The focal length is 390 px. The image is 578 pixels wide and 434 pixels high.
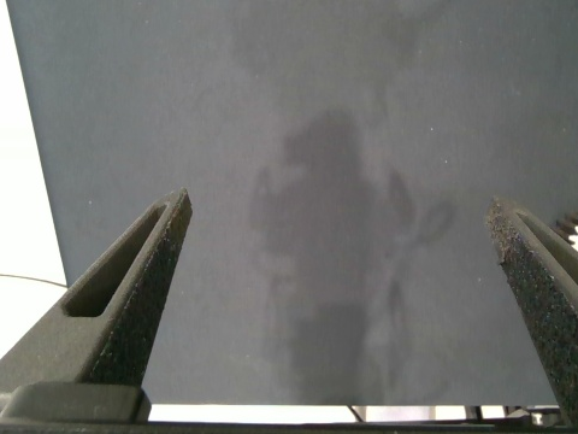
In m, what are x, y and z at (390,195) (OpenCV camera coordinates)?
(0.083, -0.017, 0.314)

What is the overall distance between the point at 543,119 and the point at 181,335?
0.35 metres

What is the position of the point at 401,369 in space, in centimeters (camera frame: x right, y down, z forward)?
(10.3, 13.9, 35.1)

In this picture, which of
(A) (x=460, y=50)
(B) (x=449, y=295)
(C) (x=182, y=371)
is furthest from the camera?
(C) (x=182, y=371)

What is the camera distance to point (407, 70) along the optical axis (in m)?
0.29

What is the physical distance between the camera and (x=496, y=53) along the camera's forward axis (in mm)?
280

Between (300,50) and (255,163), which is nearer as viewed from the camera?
(300,50)

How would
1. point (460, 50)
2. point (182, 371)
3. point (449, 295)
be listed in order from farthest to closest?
point (182, 371) > point (449, 295) > point (460, 50)

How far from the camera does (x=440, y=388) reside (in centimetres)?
35.2

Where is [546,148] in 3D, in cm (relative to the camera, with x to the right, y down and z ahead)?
(20.0, -5.3, 29.3)

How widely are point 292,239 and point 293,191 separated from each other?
41 millimetres

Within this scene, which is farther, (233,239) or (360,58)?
(233,239)

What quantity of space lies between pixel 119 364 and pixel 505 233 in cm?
10.6

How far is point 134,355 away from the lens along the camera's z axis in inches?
3.36

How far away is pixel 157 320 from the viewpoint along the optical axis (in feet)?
0.33

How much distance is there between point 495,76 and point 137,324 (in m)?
0.30

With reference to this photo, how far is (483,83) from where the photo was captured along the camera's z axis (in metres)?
0.29

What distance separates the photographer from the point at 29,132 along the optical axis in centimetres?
32.9

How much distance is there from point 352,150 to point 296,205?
0.209 ft

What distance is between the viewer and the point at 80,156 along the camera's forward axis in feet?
1.08

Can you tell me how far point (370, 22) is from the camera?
28.4 cm

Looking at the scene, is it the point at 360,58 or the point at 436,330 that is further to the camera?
the point at 436,330

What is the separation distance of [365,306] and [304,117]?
16.9cm
